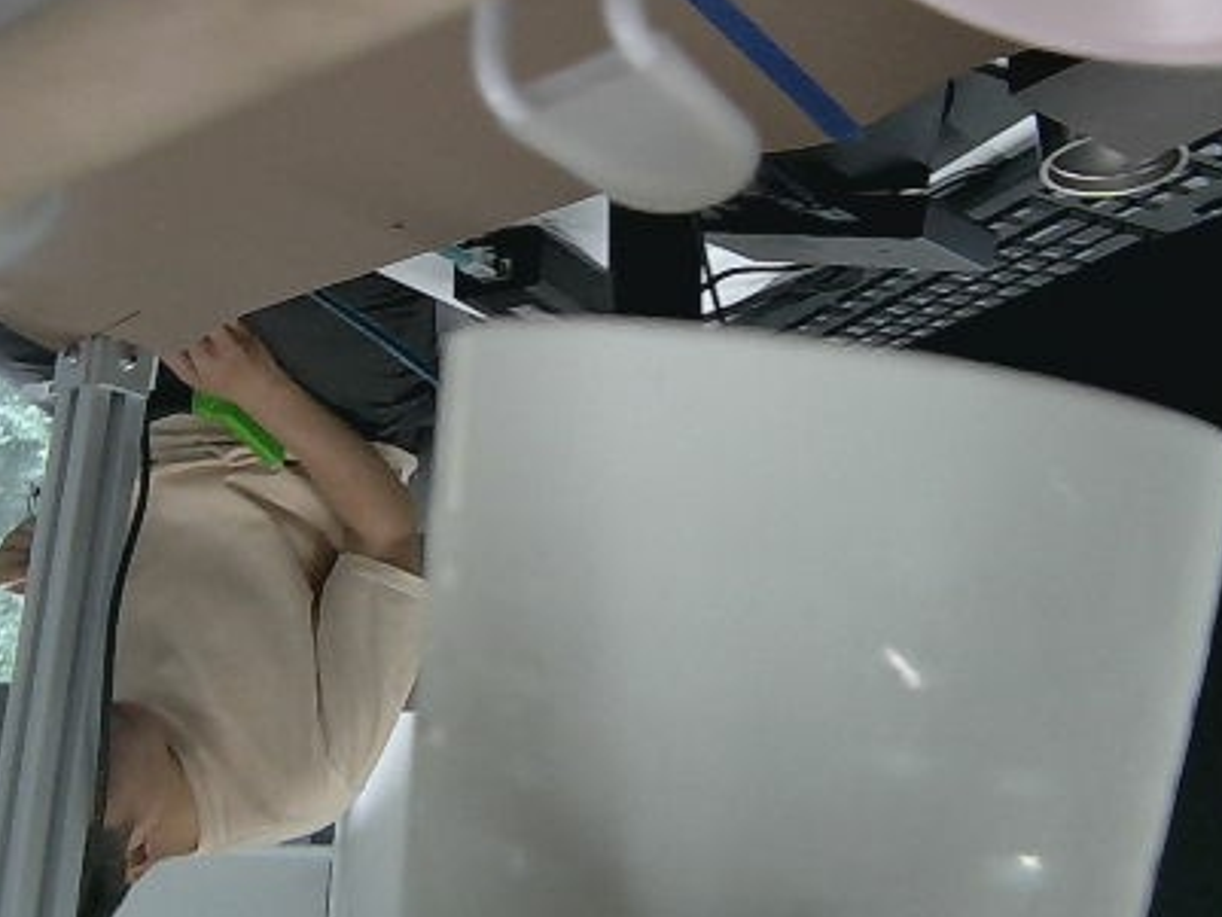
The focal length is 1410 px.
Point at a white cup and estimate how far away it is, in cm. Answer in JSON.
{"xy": [812, 674], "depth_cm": 10.6}
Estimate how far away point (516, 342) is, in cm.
11.9
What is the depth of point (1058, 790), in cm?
11.1
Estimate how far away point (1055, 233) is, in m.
0.718
